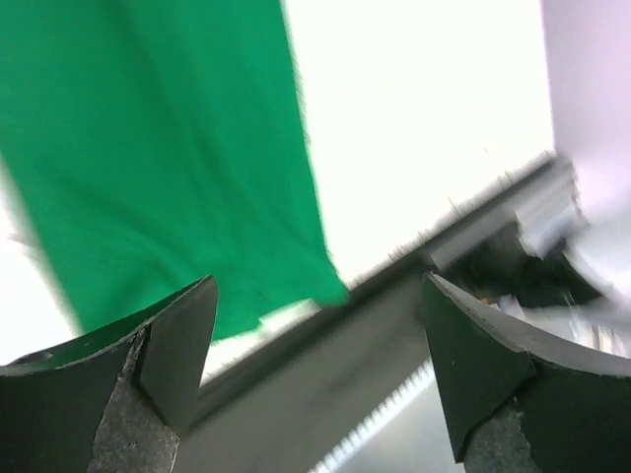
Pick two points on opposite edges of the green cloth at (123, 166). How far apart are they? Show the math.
Actual size: about 19.3 cm
Opposite edges: (19, 190), (301, 127)
Size in pixels = sqrt((301 - 19)^2 + (190 - 127)^2) = 289 px
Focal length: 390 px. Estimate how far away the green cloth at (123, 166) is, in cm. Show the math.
Depth = focal length * actual size / size in pixels = 390 * 19.3 / 289 = 26.0 cm
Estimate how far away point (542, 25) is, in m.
0.530
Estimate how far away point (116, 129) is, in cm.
23.6
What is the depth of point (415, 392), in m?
0.438
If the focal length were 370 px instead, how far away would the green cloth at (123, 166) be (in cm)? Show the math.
Depth = focal length * actual size / size in pixels = 370 * 19.3 / 289 = 24.7 cm
